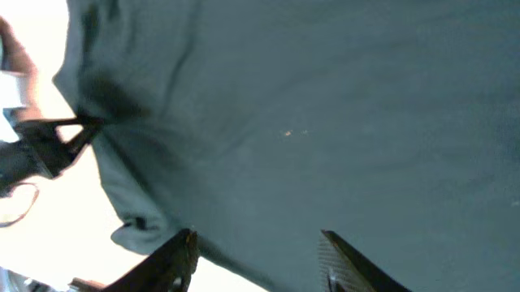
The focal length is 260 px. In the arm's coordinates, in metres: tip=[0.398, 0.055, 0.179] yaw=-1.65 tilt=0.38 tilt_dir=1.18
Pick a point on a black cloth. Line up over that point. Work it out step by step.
Black cloth: at (313, 114)
Going straight down, the gripper lands at: (326, 124)
Gap right in the picture ≈ -0.014 m
Gap up in the picture ≈ 0.009 m
Picture right, in the arm's axes = (cos(yaw), sin(yaw)) = (cos(-1.65), sin(-1.65)) = (-0.079, -0.997)
Picture up, in the arm's axes = (-sin(yaw), cos(yaw)) = (0.997, -0.079)
Move = gap right × picture right + gap up × picture up = -0.014 × (-0.079, -0.997) + 0.009 × (0.997, -0.079) = (0.010, 0.013) m
Target = tip + move = (0.398, 0.055) + (0.010, 0.013) = (0.408, 0.068) m
Distance to move = √(0.010² + 0.013²) = 0.016 m
Lined up before moving (within 0.02 m)? 0.016 < 0.02, so yes
